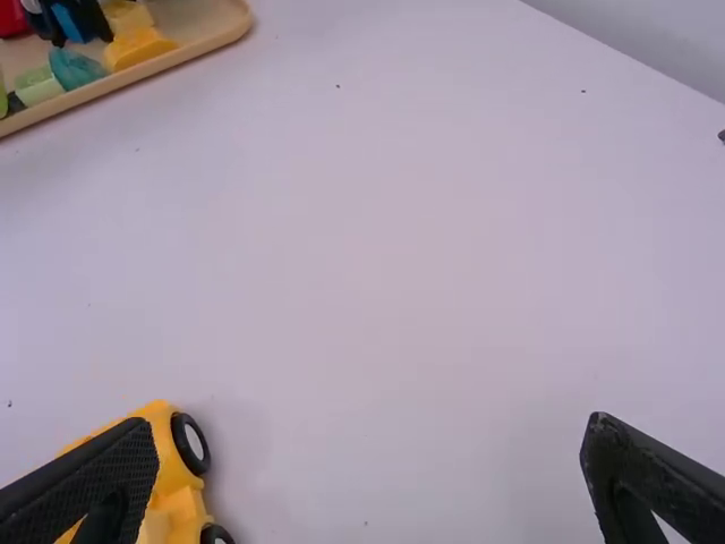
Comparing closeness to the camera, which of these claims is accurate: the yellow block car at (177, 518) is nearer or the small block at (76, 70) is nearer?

the yellow block car is nearer

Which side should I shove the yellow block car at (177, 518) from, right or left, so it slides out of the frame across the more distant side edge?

left

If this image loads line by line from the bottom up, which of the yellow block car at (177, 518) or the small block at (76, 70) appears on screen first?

the yellow block car

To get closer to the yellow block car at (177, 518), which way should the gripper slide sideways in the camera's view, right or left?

left

